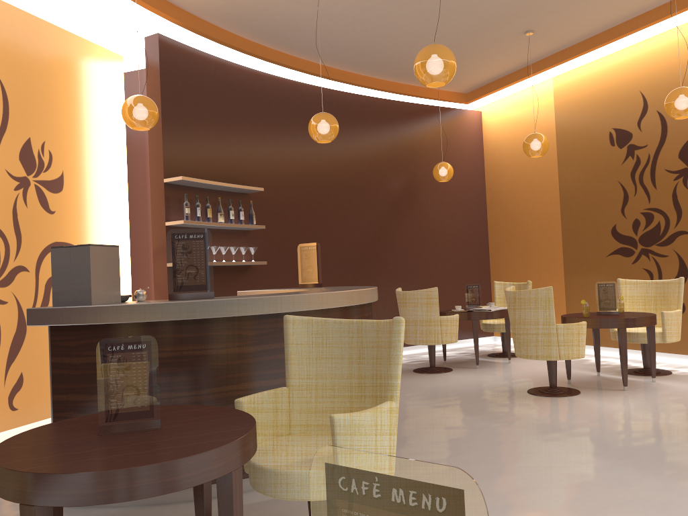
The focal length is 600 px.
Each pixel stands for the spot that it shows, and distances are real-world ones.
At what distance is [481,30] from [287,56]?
237 centimetres

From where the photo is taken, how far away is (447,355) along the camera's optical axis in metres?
8.49

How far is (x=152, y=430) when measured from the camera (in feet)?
6.96

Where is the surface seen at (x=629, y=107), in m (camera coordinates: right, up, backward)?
(3.55, 1.87, -7.42)

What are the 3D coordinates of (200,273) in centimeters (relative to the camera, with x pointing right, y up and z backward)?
(-84, -9, -349)

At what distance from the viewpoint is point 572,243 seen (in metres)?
8.26

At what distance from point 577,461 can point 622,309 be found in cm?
301

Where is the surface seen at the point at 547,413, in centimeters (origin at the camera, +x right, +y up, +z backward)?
(166, -126, -484)

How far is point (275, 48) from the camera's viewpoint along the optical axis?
23.8 ft

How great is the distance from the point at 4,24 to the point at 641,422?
629cm

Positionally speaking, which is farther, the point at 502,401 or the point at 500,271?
the point at 500,271

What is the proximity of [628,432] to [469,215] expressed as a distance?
5731mm

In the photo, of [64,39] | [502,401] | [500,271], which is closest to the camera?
[502,401]

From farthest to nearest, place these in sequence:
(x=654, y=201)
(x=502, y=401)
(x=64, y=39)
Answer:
(x=654, y=201), (x=64, y=39), (x=502, y=401)

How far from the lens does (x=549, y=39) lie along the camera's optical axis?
740cm

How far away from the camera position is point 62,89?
5.91 metres

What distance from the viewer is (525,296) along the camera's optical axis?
543cm

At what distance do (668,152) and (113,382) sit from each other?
6.92 m

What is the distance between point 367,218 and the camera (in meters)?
8.57

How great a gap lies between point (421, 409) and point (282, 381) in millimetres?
2098

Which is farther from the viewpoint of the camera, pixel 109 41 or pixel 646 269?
pixel 646 269

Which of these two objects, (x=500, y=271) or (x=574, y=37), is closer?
(x=574, y=37)

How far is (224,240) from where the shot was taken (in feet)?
22.4
